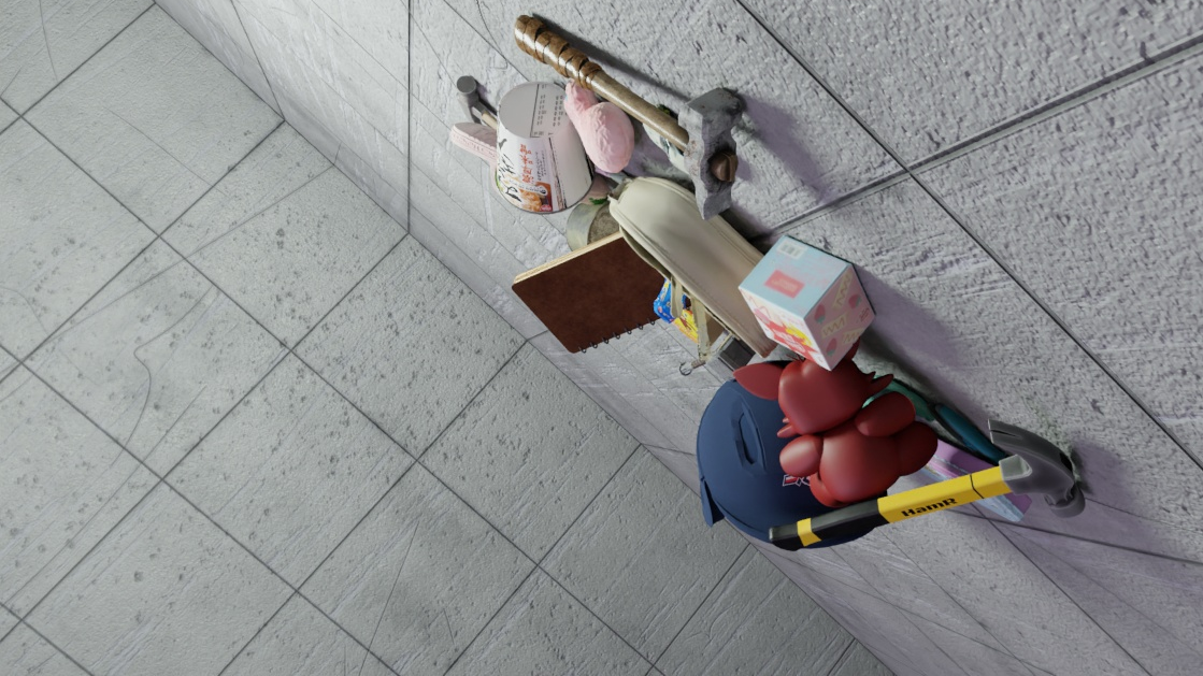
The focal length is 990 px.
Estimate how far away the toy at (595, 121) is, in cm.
107.0
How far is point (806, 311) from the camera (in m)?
0.96
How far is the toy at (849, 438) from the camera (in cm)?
107.8
